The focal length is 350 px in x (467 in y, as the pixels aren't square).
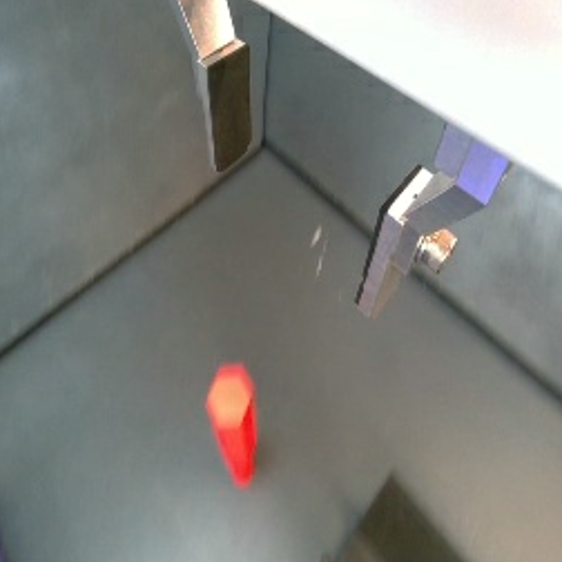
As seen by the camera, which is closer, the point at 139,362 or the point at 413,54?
the point at 413,54

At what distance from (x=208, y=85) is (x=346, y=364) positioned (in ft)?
0.712

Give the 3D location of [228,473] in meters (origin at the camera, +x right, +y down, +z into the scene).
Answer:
(-0.038, 0.106, 0.253)

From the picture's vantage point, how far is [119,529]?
23.3cm

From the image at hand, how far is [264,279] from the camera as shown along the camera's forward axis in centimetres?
33.6

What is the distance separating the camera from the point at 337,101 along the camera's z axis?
36.1 centimetres

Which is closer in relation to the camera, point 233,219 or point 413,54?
point 413,54

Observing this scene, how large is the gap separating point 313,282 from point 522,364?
184 millimetres

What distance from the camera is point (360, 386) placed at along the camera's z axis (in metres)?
0.286

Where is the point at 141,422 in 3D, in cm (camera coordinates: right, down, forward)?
(-10.9, 8.3, 26.8)

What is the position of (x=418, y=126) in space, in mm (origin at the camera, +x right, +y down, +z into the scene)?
(126, -107, 323)

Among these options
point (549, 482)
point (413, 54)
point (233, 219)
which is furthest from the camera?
point (233, 219)

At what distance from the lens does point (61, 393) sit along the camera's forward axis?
0.911ft

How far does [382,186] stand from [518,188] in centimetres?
11.3

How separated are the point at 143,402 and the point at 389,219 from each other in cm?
23.5

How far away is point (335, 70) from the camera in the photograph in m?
0.352

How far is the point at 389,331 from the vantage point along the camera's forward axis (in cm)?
31.2

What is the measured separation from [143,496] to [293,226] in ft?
0.755

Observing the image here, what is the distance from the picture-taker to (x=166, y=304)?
0.320 metres

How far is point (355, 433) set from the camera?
268mm

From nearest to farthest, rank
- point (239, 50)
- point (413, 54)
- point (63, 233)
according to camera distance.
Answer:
point (413, 54)
point (239, 50)
point (63, 233)

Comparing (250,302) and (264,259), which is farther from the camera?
(264,259)

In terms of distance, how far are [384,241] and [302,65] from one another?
0.302 m
